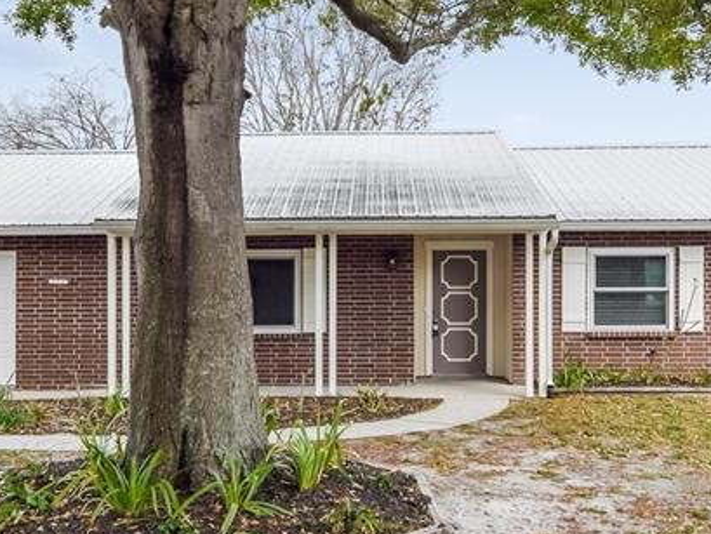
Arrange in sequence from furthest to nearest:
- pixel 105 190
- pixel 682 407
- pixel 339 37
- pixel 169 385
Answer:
pixel 339 37, pixel 105 190, pixel 682 407, pixel 169 385

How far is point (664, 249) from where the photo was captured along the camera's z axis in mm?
12220

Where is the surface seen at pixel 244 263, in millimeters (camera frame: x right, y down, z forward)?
(-776, -41, 5698)

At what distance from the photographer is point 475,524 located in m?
5.84

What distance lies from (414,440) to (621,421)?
2.60 metres

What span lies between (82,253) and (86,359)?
1.52 meters

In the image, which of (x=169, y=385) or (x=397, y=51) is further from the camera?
(x=397, y=51)

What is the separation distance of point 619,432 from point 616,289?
3.73 metres

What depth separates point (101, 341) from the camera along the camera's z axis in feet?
38.9

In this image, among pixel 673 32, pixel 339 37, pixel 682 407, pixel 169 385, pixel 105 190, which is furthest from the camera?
pixel 339 37

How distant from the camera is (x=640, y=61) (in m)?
9.22

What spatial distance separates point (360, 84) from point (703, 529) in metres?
19.4

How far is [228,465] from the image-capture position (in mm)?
5462

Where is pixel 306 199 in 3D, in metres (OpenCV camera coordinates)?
(-0.70, -0.99, 11.57)

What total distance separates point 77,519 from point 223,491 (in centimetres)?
91

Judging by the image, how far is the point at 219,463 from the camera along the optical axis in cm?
547

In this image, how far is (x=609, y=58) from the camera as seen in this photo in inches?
368

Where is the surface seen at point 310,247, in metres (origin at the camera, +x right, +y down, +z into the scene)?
(-0.67, -0.31, 12.00)

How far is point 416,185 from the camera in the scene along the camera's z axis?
12.3 metres

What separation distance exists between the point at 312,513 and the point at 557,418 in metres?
5.19

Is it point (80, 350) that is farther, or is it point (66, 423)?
point (80, 350)

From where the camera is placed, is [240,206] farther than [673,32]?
No

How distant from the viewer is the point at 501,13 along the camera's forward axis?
31.2ft
